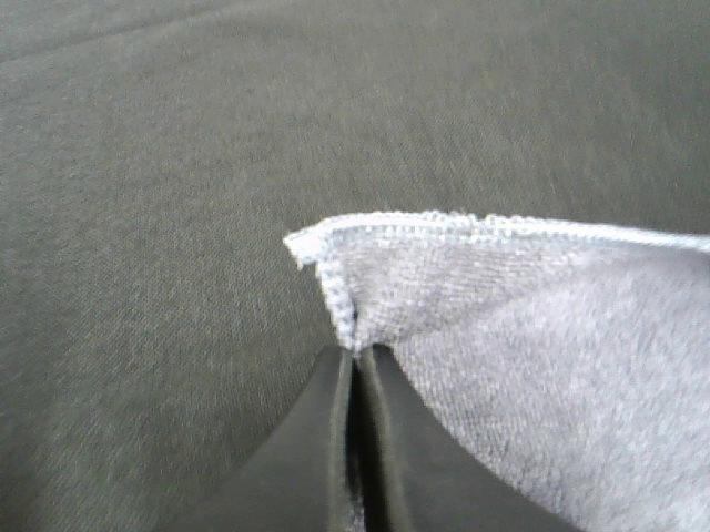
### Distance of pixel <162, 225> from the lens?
234 mm.

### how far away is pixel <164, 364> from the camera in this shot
196 mm.

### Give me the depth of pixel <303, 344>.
196 mm.

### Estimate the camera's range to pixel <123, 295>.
215 mm.

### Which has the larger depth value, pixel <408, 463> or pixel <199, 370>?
Pixel <199, 370>.

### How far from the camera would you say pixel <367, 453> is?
94 mm.

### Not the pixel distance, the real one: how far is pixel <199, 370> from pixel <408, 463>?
136 mm.

